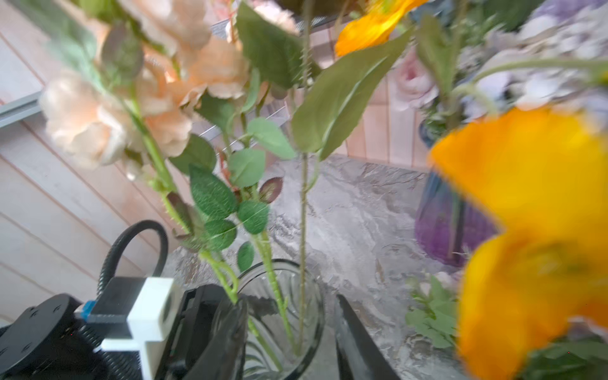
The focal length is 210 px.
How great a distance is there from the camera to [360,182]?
59.1 centimetres

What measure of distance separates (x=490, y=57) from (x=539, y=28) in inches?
1.14

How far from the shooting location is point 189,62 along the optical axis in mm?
128

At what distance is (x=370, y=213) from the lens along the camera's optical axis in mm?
498

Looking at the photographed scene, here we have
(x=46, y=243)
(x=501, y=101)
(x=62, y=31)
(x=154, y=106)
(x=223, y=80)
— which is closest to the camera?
(x=62, y=31)

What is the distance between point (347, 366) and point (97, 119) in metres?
0.16

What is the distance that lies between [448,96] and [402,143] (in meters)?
0.42

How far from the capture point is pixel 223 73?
0.14 meters

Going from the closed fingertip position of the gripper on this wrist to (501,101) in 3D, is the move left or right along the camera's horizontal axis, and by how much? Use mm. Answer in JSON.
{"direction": "right", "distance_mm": 176}

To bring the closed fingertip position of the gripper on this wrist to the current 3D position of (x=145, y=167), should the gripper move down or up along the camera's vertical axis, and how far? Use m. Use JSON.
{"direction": "up", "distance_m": 0.062}

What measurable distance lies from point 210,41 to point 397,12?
117 mm

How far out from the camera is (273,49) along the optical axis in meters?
0.13

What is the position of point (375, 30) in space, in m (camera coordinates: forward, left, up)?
(0.132, -0.052, 0.090)

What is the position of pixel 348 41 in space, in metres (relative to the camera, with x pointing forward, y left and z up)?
(0.137, -0.037, 0.088)

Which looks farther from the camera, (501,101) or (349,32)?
(501,101)

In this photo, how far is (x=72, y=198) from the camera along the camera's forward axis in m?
0.51

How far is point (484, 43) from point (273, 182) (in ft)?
0.76

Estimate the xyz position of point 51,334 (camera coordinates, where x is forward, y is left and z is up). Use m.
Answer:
(0.166, 0.189, -0.108)

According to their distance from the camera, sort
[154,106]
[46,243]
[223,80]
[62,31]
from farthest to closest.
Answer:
[46,243] > [223,80] > [154,106] > [62,31]

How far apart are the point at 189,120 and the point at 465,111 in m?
0.24

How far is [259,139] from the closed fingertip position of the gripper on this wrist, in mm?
112

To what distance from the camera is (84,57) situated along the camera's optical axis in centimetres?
9.3

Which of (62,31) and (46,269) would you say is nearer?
(62,31)

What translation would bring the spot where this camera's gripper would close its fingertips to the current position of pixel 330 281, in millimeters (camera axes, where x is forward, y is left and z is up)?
(315, -69, -118)

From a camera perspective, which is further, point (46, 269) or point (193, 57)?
point (46, 269)

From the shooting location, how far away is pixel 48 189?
1.594ft

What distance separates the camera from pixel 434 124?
0.24 metres
